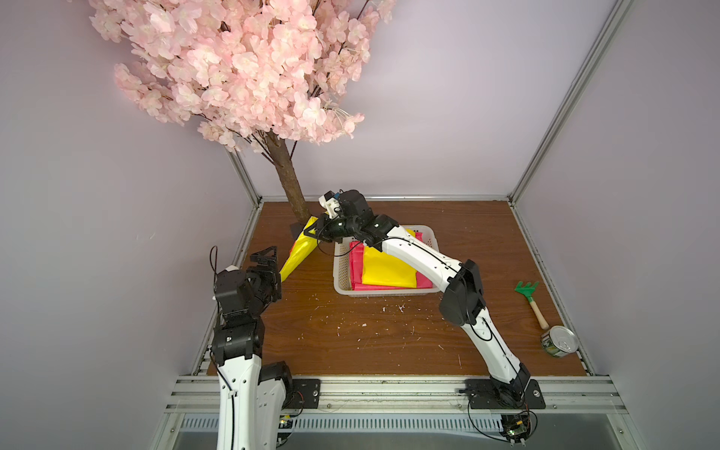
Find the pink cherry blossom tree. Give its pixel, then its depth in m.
(282, 81), 0.513 m
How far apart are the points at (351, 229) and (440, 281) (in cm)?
26.4
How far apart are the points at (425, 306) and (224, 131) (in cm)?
80.3
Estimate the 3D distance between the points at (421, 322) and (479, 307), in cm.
30.5
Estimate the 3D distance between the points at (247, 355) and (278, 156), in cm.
53.1
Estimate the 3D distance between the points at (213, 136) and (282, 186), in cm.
23.9
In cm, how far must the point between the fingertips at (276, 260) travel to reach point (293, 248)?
6.7
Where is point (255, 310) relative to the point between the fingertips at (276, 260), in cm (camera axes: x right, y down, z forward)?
0.9, 8.4, -16.3
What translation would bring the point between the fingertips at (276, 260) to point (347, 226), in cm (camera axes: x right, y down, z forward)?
19.6, -9.5, -2.1
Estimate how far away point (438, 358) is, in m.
0.814
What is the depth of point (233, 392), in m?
0.457
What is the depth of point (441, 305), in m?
0.608
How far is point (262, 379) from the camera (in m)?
0.650
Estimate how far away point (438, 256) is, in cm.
59.5
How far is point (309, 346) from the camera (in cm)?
84.5
